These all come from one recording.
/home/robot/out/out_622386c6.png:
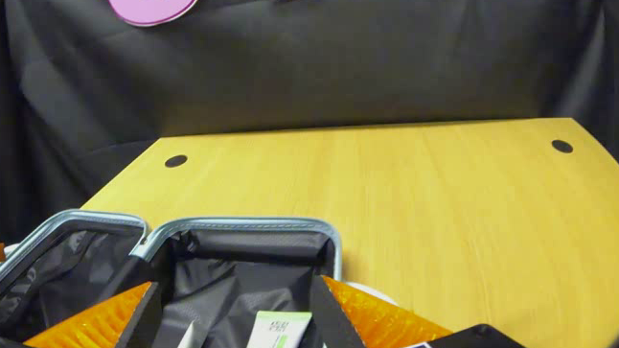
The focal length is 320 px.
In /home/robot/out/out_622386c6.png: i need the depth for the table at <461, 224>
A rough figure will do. 0.41 m.
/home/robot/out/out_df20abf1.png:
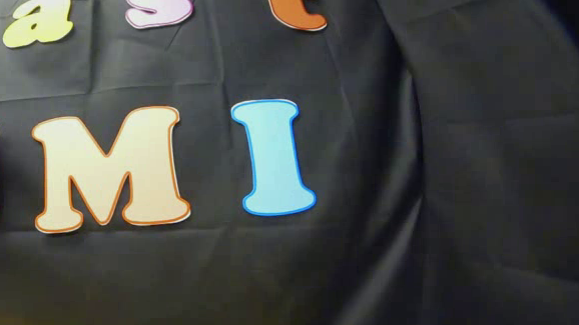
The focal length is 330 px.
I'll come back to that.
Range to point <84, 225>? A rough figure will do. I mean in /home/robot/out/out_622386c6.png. 0.39 m.
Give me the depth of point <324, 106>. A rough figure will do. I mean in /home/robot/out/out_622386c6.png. 0.66 m.
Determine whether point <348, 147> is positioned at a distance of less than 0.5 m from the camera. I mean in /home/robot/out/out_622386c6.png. No.
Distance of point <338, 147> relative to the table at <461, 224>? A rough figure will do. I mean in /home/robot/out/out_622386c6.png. 0.32 m.
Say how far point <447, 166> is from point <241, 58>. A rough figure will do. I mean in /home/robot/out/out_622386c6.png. 0.49 m.
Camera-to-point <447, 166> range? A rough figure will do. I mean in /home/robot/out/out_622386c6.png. 0.54 m.
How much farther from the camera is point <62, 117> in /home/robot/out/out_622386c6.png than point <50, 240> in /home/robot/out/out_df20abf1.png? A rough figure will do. 0.11 m.
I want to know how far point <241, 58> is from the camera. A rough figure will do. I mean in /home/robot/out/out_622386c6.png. 0.59 m.
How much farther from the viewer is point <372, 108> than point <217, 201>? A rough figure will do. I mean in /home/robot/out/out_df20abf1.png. 0.18 m.
